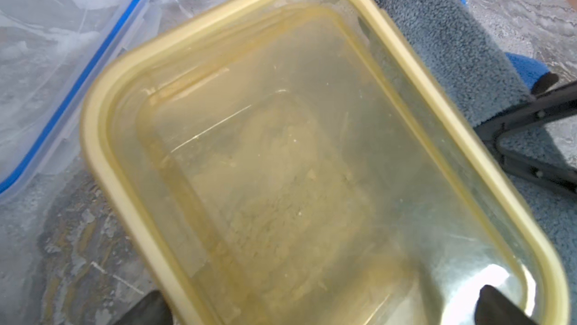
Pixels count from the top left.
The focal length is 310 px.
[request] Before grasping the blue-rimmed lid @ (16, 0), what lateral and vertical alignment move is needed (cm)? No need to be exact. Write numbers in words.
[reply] Seventeen centimetres left; seven centimetres up
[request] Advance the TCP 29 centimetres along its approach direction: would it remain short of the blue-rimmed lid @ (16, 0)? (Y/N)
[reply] N
